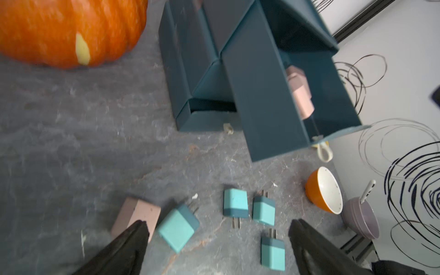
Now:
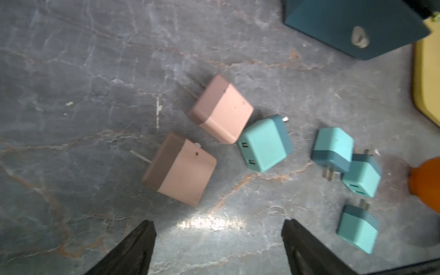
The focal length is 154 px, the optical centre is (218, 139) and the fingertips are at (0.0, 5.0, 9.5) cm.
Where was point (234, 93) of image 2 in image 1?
[143, 205]
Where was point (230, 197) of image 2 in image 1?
out of view
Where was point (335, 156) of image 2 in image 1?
[234, 211]
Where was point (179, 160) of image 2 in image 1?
out of view
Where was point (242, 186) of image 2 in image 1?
[169, 267]
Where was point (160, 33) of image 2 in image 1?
[78, 181]
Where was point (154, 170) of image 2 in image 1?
out of view
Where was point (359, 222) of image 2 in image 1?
[269, 249]
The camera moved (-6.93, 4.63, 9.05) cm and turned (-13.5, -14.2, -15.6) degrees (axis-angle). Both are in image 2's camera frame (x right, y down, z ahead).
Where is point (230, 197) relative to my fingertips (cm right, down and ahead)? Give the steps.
Match in image 1: out of view, so can't triangulate
Depth ≈ 15.9 cm
Right of the camera ≈ 1.2 cm
Down from the camera ≈ 5.7 cm
From the fingertips = (right, down, depth) − fingertips = (1.2, 5.7, 15.9) − (0.0, 5.0, 9.5) = (1.2, 0.7, 6.4) cm
Between the fingers? no
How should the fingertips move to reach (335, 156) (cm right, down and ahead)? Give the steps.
Match in image 1: (234, 211)
Lens distortion: small
Without the rotation = (234, 211) rotated by (13.5, 14.2, 15.6) degrees = (256, 179)
Disparity in x = 256 − 335 = -79 px
Pixels from centre = 256 − 218 = 38 px
Depth = (focal length × move right − pixels from centre × move ahead) ÷ disparity = (154 × (-6.93) − 38 × 9.05) ÷ (-79) = (-1067.22 − 343.9) ÷ (-79) = -1411.12 ÷ (-79) = 17.9 cm
Right of the camera = (x − centre x) × depth ÷ focal length = (335 − 218) × 17.9 ÷ 154 = 13.6 cm
Down from the camera = (y − centre y) × depth ÷ focal length = (156 − 139) × 17.9 ÷ 154 = 2.0 cm
From the fingertips = (right, down, depth) − fingertips = (13.6, 2.0, 17.9) − (0.0, 5.0, 9.5) = (13.6, -3.0, 8.4) cm
Between the fingers? no
